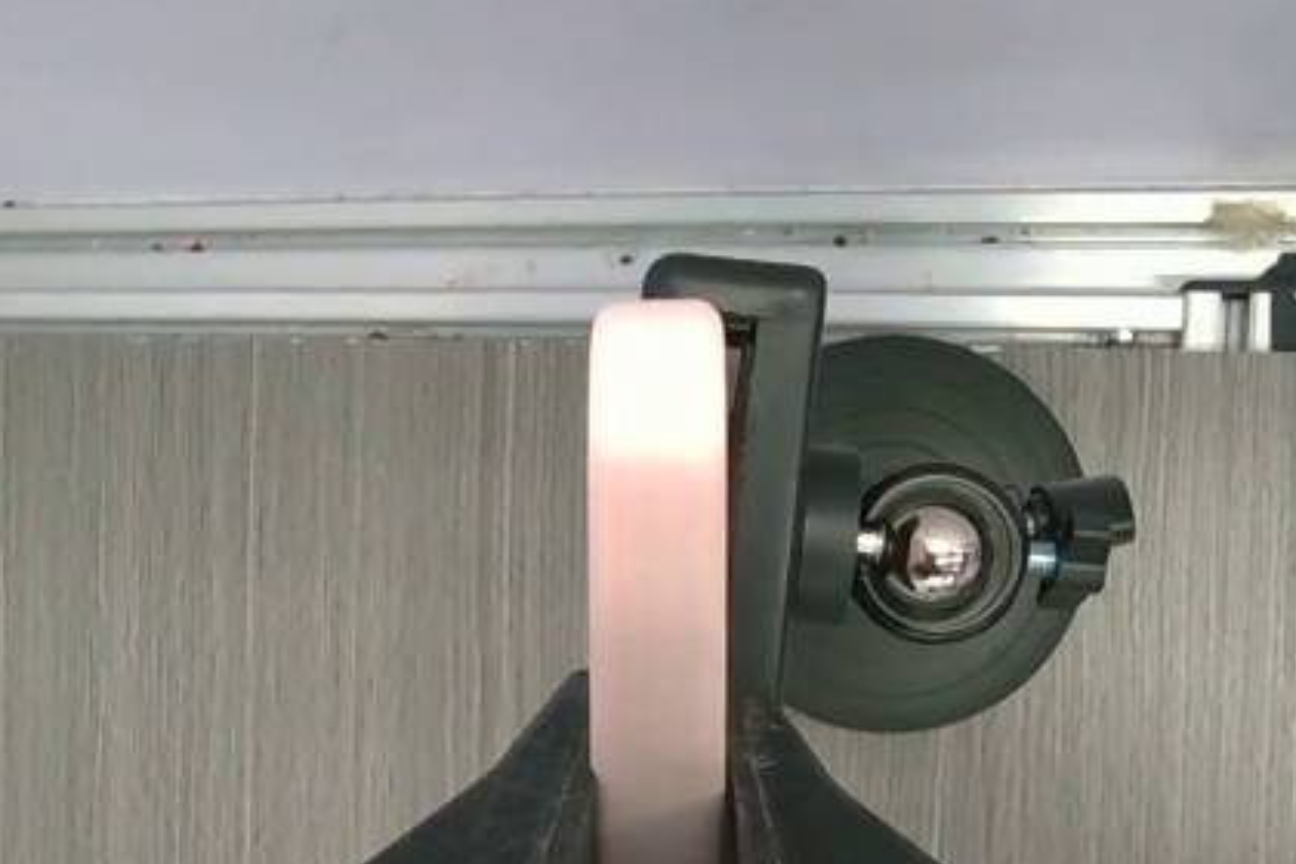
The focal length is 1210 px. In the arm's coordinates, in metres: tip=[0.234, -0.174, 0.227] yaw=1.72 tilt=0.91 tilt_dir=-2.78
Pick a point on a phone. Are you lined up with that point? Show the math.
Phone: pixel (658, 677)
Where the gripper would land if lowered vertically: (855, 654)
Error right in the picture ≈ 0.009 m, ignoring height (the point only appears left of the landing spot because of the viewpoint)
Error up in the picture ≈ 0.009 m
Picture right, in the arm's axes = (cos(yaw), sin(yaw)) = (cos(1.72), sin(1.72)) = (-0.149, 0.989)
Picture up, in the arm's axes = (-sin(yaw), cos(yaw)) = (-0.989, -0.149)
Move = error right × picture right + error up × picture up = 0.009 × (-0.149, 0.989) + 0.009 × (-0.989, -0.149) = (-0.010, 0.008) m
Target = tip + move = (0.234, -0.174) + (-0.010, 0.008) = (0.224, -0.166) m
Distance to move = √((-0.010)² + 0.008²) = 0.013 m
Lined up (within 0.02 m)? 0.013 < 0.02, so yes
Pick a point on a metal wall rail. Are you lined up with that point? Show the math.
Metal wall rail: pixel (627, 239)
Where the gripper would land if lowered vertically: (855, 654)
Error right in the picture ≈ -0.081 m
Error up in the picture ≈ 0.133 m
Picture right, in the arm's axes = (cos(yaw), sin(yaw)) = (cos(1.72), sin(1.72)) = (-0.149, 0.989)
Picture up, in the arm's axes = (-sin(yaw), cos(yaw)) = (-0.989, -0.149)
Move = error right × picture right + error up × picture up = -0.081 × (-0.149, 0.989) + 0.133 × (-0.989, -0.149) = (-0.119, -0.100) m
Target = tip + move = (0.234, -0.174) + (-0.119, -0.100) = (0.115, -0.274) m
Distance to move = √((-0.119)² + (-0.100)²) = 0.155 m
Lined up (within 0.02 m)? 0.155 ≥ 0.02, so no
